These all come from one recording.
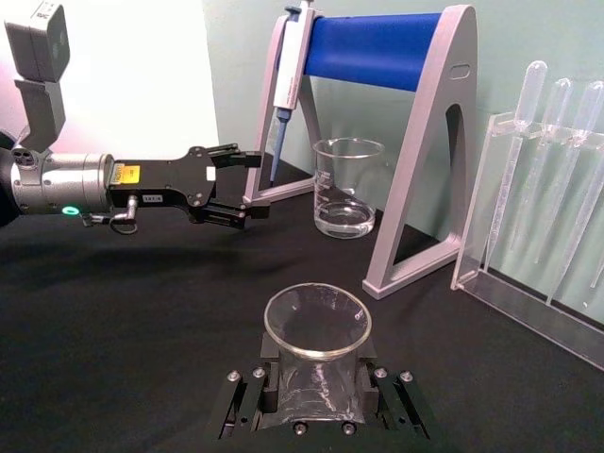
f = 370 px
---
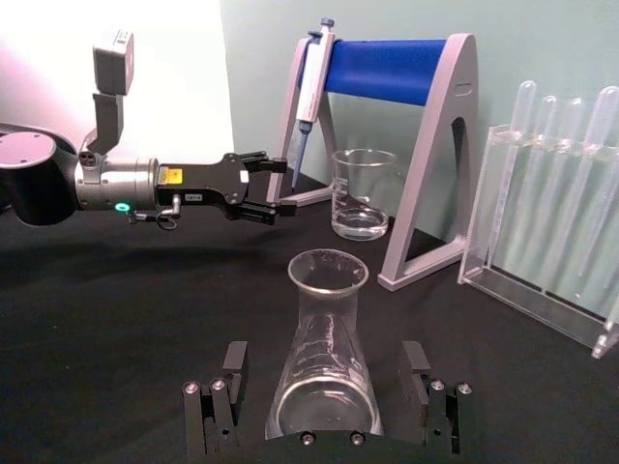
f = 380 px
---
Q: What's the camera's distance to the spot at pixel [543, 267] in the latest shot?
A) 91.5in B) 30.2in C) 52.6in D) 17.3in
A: D
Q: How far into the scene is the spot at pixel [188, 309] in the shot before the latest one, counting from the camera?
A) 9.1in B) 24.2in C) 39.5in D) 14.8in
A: D
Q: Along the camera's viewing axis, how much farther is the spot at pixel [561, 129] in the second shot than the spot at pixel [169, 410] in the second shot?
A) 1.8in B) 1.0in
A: A
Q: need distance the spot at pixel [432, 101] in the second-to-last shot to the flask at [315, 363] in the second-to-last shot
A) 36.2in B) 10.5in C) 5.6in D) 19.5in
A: B
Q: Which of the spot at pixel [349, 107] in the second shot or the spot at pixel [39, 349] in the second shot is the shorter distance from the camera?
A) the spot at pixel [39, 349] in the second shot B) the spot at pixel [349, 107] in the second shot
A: A
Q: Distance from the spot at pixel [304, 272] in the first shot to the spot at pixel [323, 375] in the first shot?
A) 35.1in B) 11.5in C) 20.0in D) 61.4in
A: B
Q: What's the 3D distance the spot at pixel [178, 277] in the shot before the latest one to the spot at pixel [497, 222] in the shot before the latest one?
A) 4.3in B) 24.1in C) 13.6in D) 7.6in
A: C
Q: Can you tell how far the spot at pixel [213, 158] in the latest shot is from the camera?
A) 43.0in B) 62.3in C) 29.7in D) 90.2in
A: A
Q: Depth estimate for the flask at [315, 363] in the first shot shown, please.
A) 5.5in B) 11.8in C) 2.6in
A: A
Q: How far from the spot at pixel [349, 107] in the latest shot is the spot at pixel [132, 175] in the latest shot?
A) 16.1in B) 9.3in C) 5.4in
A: A
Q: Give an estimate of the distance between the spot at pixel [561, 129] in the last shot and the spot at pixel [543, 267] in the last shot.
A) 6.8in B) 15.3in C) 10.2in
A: A
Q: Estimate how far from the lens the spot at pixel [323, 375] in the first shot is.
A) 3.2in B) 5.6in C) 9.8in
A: B
